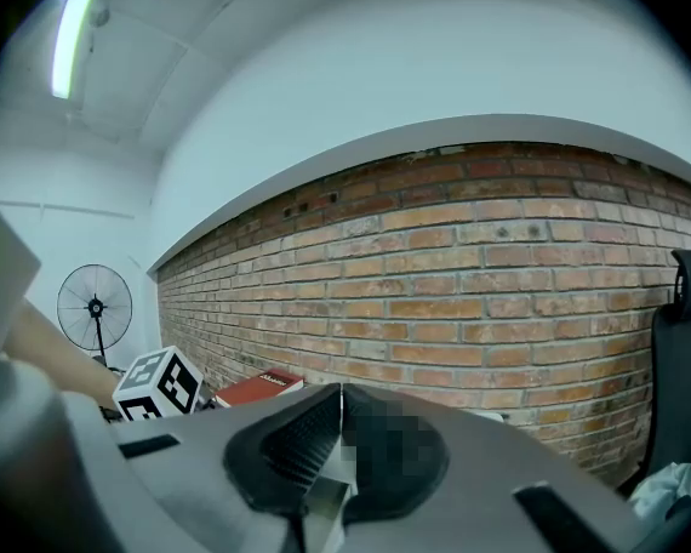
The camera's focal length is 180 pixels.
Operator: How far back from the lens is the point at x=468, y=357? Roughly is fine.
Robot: 14 inches
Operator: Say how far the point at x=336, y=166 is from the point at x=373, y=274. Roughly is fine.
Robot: 12 inches
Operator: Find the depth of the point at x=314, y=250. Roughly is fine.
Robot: 22 inches
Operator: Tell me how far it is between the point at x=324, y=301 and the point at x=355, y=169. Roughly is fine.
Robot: 16 inches
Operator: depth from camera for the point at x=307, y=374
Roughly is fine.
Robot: 22 inches
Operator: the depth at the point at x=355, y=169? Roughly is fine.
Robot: 20 inches
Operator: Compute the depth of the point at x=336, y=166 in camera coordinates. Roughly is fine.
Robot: 18 inches
